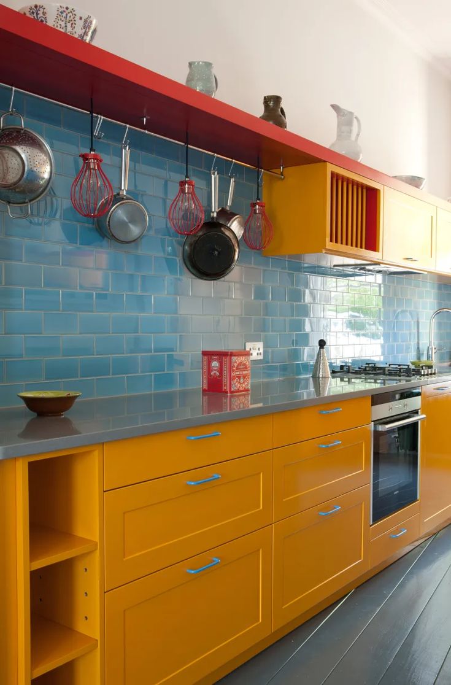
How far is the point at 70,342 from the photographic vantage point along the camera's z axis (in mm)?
2363

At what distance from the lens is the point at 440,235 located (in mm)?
4316

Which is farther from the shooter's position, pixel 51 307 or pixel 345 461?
pixel 345 461

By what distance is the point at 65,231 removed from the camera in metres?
2.34

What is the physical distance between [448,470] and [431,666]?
1.73 metres

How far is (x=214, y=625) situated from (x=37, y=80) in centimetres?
184

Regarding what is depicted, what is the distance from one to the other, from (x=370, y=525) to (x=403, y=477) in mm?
426

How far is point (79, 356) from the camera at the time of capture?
7.86 feet

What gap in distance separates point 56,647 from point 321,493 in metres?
1.28

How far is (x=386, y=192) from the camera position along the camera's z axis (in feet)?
12.0

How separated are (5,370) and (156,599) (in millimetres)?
879

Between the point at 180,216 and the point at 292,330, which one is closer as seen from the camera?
the point at 180,216

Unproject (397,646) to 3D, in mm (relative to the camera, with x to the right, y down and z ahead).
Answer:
(649, 1145, 2451)

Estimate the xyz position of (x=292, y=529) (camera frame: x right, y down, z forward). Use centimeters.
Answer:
(26, 71, 249)

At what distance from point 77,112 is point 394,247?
6.77 ft

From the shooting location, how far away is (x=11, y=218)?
2150 millimetres

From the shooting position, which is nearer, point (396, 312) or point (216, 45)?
point (216, 45)

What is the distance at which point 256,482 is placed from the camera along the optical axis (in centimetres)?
230

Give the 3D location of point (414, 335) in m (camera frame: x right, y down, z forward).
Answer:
(1.44, -0.05, 4.96)

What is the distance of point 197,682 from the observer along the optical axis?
211cm

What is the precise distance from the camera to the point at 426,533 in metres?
3.64

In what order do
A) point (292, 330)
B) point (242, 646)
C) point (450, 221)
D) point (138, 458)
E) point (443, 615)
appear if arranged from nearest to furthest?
point (138, 458) < point (242, 646) < point (443, 615) < point (292, 330) < point (450, 221)

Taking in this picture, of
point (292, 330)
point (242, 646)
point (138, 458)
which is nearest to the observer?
point (138, 458)
